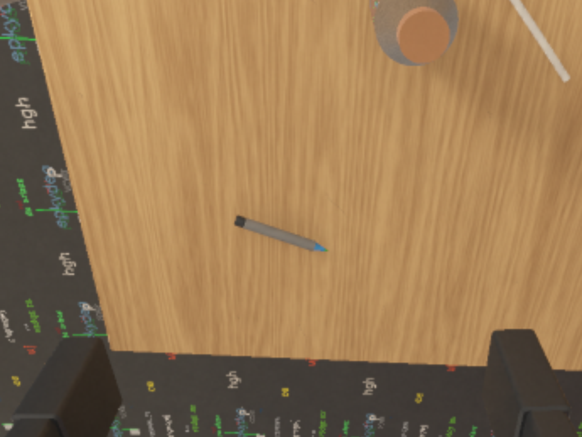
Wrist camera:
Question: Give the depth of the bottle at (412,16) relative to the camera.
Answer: 0.30 m

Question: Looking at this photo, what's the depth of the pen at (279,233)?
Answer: 0.53 m

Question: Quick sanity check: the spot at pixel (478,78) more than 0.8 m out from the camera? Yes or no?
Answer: no

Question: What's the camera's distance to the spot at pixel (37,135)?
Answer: 1.18 m

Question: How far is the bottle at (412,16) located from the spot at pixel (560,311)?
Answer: 0.41 m

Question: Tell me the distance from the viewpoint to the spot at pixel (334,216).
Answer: 0.52 m

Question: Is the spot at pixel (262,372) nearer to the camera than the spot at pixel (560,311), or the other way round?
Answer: the spot at pixel (560,311)

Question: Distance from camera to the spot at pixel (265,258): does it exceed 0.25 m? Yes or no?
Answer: yes

